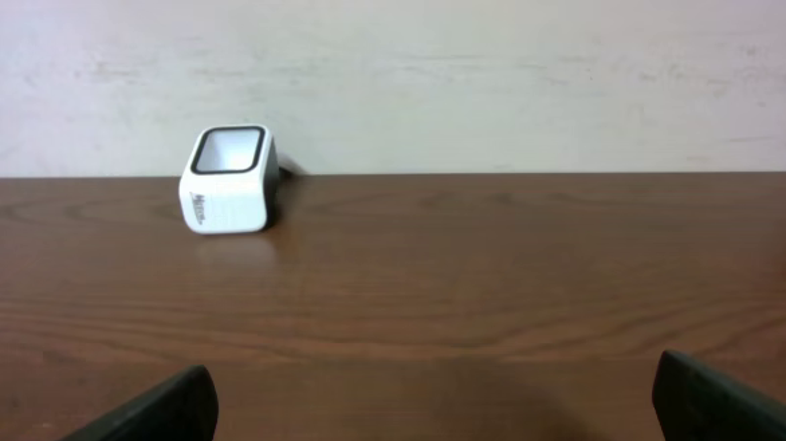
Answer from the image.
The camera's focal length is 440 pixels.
For alignment with the scanner, the direction of travel is left.
From the viewpoint of this photo, the scanner is forty-four centimetres away.
